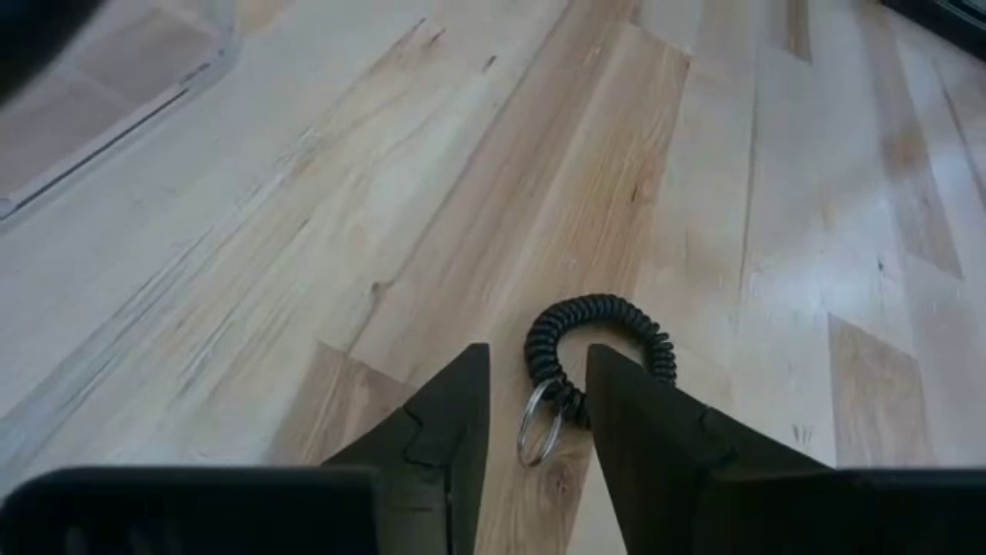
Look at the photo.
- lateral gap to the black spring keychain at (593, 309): Right 22 millimeters.
